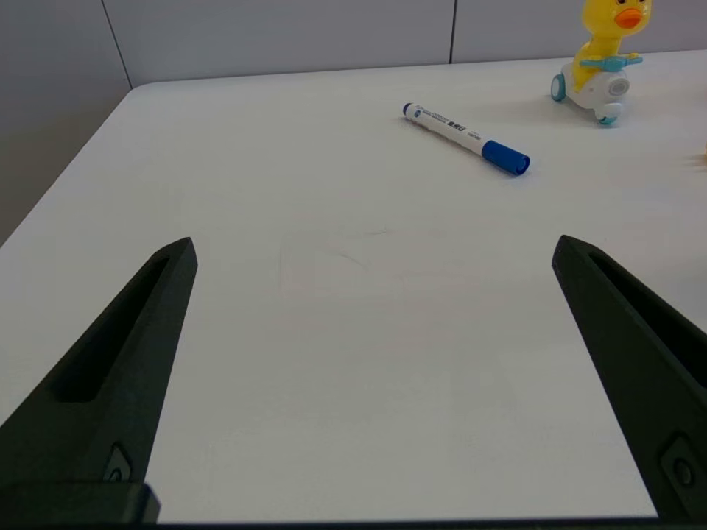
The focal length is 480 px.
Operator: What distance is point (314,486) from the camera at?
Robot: 201 millimetres
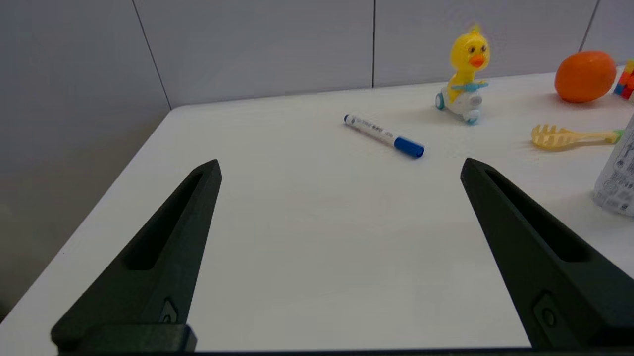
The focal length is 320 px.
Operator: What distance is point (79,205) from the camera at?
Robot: 753 millimetres
